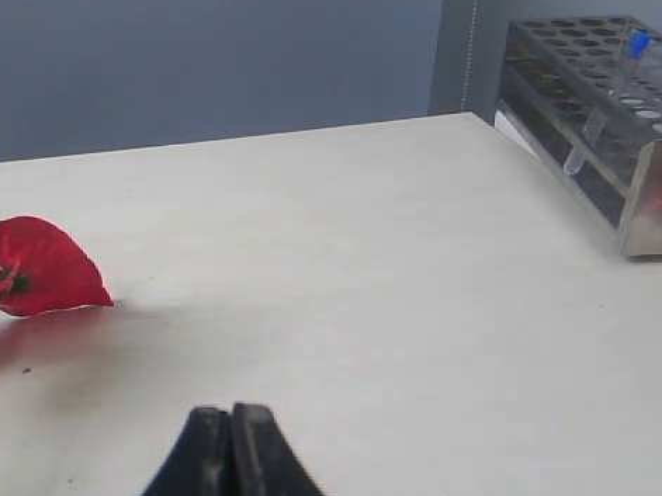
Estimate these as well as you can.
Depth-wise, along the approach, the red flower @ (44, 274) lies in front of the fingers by 0.283 metres.
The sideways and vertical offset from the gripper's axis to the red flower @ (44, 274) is 0.108 metres to the left and 0.073 metres down.
